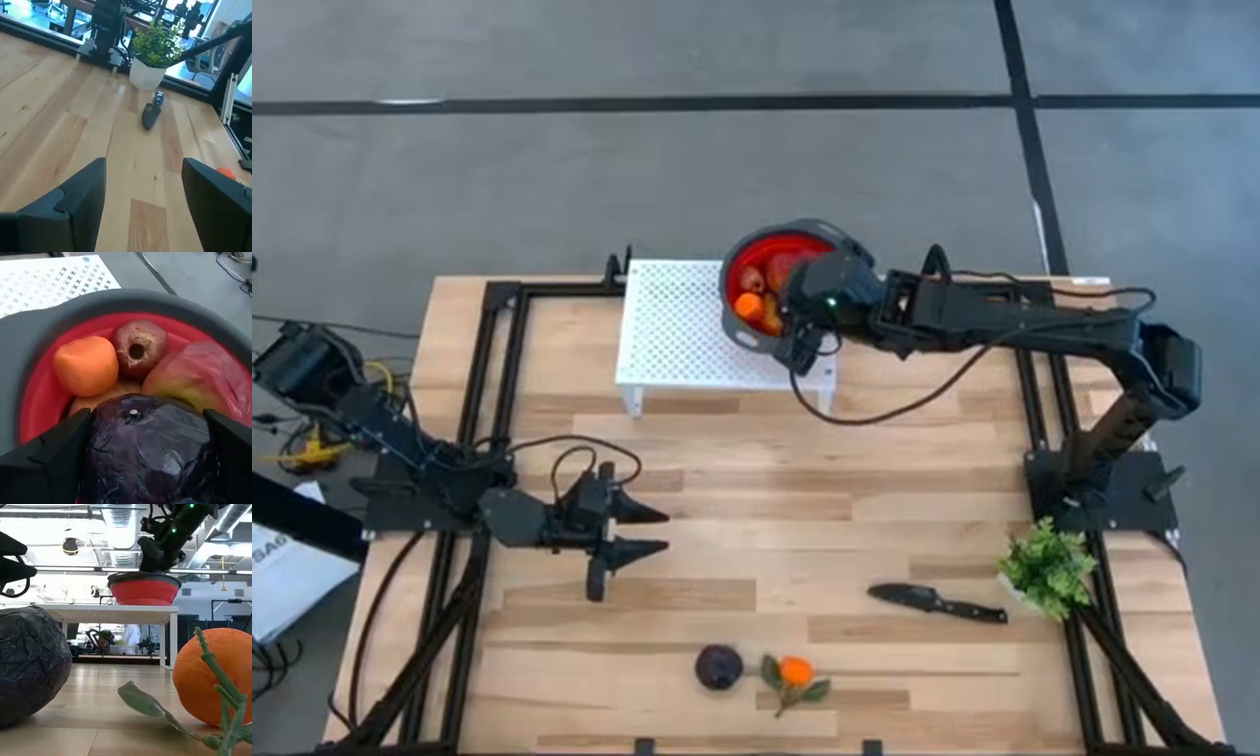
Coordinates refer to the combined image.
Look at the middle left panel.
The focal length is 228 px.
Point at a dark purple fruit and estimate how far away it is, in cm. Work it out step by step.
Position in the image: (142, 441)
Endpoints: (86, 449), (214, 449)
Size in pixels = 214 − 86 = 128 px
Physical size ≈ 4.8 cm
Depth = focal length × physical size ÷ size in pixels = 228 × 4.8 ÷ 128 = 8.5 cm
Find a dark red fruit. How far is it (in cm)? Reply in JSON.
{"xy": [139, 346], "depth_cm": 15.4}
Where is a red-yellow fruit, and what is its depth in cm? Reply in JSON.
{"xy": [205, 381], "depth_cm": 12.1}
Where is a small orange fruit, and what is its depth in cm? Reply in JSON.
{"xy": [87, 363], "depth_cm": 13.3}
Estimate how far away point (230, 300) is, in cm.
212.6
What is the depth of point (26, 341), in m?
0.121
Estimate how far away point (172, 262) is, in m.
2.156
